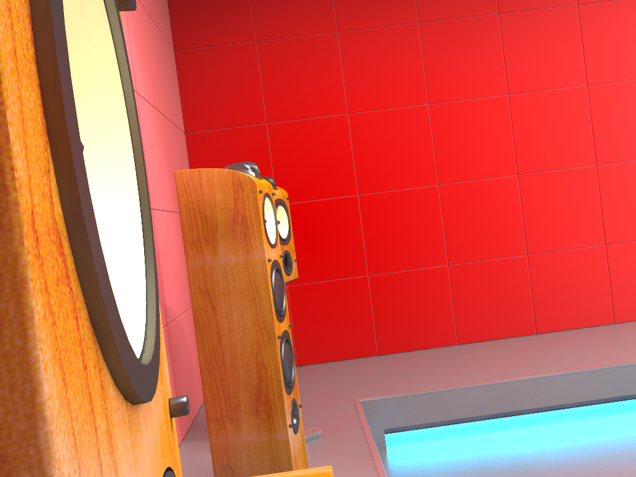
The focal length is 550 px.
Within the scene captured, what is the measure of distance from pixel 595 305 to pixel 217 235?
2.82 metres

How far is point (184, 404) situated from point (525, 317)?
3477 millimetres

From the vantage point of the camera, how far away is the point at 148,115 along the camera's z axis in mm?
2496

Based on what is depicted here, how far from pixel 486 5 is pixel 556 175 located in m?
1.13

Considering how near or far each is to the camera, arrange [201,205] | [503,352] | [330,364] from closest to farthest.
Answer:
1. [201,205]
2. [503,352]
3. [330,364]

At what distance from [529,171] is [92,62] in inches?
138

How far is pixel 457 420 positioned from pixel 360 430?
815 millimetres

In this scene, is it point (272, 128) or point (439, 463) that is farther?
point (272, 128)

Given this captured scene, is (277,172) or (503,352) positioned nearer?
(503,352)

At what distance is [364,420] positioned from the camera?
2.33 meters

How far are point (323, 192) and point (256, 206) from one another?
6.20ft

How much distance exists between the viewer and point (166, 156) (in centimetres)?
274

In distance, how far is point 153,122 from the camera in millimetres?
2572

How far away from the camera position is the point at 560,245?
11.3 feet

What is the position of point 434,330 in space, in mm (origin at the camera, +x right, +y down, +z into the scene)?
(721, 571, 3411)

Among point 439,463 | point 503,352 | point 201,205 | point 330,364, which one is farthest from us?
point 330,364

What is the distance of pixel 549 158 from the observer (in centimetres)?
342

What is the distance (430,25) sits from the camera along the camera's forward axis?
338 cm

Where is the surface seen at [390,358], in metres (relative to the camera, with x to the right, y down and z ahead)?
(0.43, 0.72, 3.31)

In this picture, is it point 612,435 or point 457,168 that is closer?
point 612,435

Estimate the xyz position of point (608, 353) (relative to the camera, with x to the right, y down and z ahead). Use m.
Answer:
(1.50, 0.59, 2.84)

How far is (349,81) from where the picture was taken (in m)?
3.37

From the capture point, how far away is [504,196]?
134 inches
